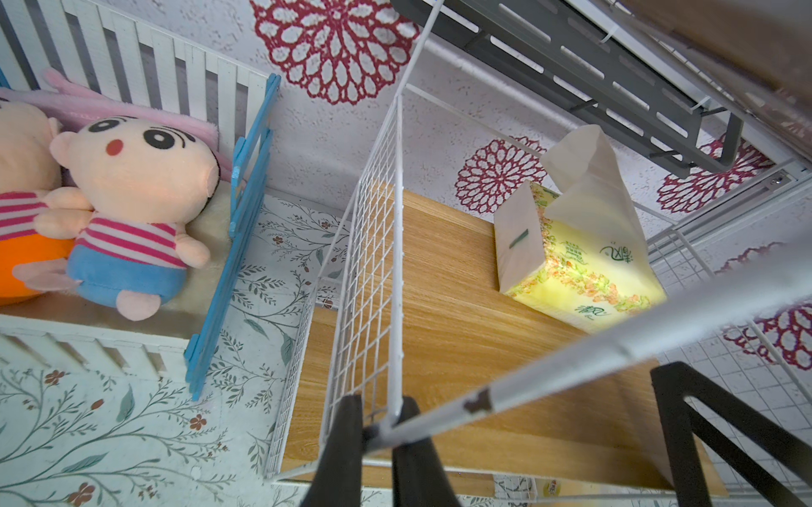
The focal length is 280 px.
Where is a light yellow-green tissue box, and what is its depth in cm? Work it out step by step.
Pixel: (579, 277)
Edges: (543, 312), (593, 236)
Span in pixels = sqrt((593 - 543)**2 + (312 - 236)**2) = 91 px
Physical span ~ 6.5 cm
Distance = focal length * physical span / span in pixels = 280 * 6.5 / 91 = 20.0 cm
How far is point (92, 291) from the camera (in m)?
0.240
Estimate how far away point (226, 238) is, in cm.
32.3
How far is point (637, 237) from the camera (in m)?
0.216
